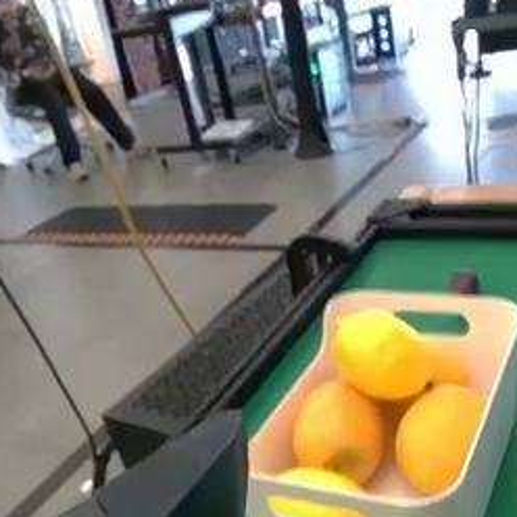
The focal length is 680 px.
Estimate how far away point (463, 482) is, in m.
0.32
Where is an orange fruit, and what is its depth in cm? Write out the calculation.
Pixel: (340, 422)
Endpoints: (297, 417), (384, 441)
Size in the image = sqrt((384 - 297)^2 + (441 - 417)^2) = 90 px
True size ≈ 5.5 cm
Distance = focal length * true size / size in the image = 680 * 5.5 / 90 = 41.6 cm
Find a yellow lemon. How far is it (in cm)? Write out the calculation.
Pixel: (382, 357)
Endpoints: (341, 316), (418, 393)
Size in the image = sqrt((418 - 341)^2 + (393 - 316)^2) = 109 px
True size ≈ 6.7 cm
Distance = focal length * true size / size in the image = 680 * 6.7 / 109 = 41.8 cm
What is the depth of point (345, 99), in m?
4.55
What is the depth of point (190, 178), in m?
4.00
